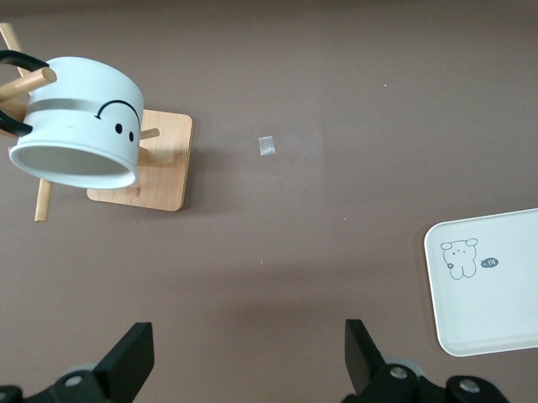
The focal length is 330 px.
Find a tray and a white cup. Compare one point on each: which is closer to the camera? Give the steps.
Tray: at (481, 258), depth ≈ 52.0 cm
White cup: at (79, 132), depth ≈ 25.3 cm
Depths: 25.3 < 52.0
Closer to the camera: white cup
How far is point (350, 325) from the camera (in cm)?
13.8
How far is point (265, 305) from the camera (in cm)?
53.4
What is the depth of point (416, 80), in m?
0.527
